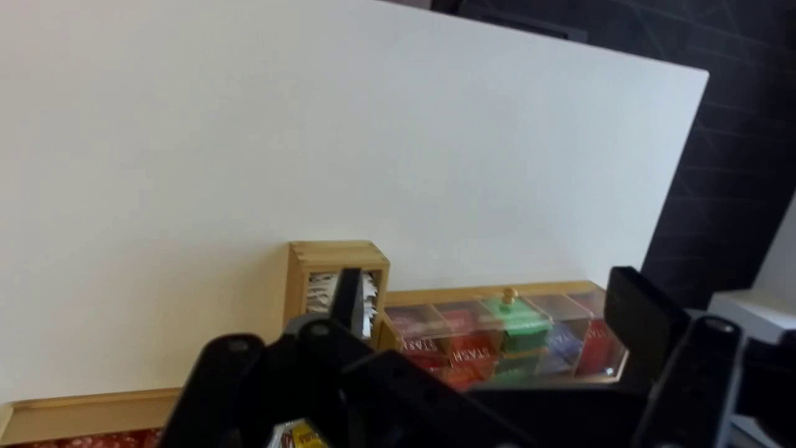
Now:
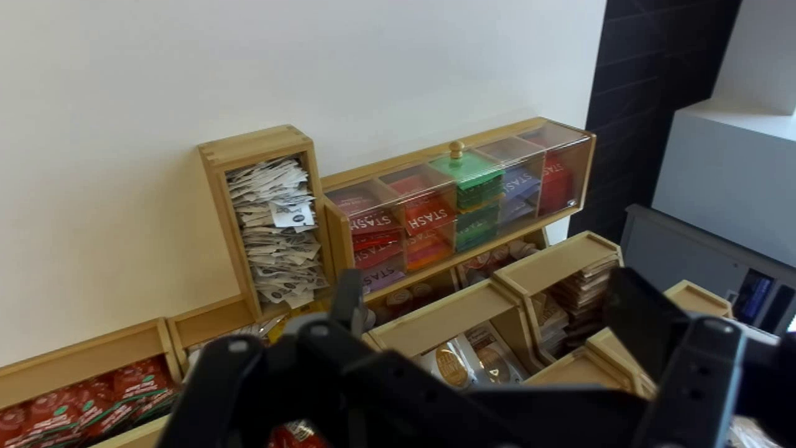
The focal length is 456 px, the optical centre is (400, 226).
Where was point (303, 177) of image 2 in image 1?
[373, 291]
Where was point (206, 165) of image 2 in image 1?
[292, 261]
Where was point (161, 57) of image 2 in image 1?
[288, 167]
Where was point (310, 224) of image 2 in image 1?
[366, 335]
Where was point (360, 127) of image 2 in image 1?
[428, 255]
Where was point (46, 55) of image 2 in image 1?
[204, 149]
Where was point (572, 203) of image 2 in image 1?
[610, 371]
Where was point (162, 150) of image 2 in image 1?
[261, 239]
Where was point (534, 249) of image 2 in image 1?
hidden
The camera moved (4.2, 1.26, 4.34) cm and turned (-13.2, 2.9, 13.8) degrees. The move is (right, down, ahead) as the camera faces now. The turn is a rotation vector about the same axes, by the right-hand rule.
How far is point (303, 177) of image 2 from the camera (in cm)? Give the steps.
Same point in image 1: (373, 291)
Lens distortion: small
With the camera's turn undone = (373, 291) rotated by (13.2, -2.9, -13.8) degrees = (354, 194)
Parallax in x = 354 − 303 = 51 px
Pixels from centre = 354 − 400 = -46 px
Depth = (focal length × move right − pixels from centre × move ahead) ÷ parallax = (456 × 4.2 − (-46) × 4.34) ÷ 51 = (1915.2 − (-199.64)) ÷ 51 = 2114.84 ÷ 51 = 41.5 cm
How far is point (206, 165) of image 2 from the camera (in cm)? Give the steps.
Same point in image 1: (292, 261)
Lens distortion: small
With the camera's turn undone = (292, 261) rotated by (13.2, -2.9, -13.8) degrees = (266, 184)
Parallax in x = 266 − 206 = 60 px
Pixels from centre = 266 − 400 = -134 px
Depth = (focal length × move right − pixels from centre × move ahead) ÷ parallax = (456 × 4.2 − (-134) × 4.34) ÷ 60 = (1915.2 − (-581.56)) ÷ 60 = 2496.76 ÷ 60 = 41.6 cm
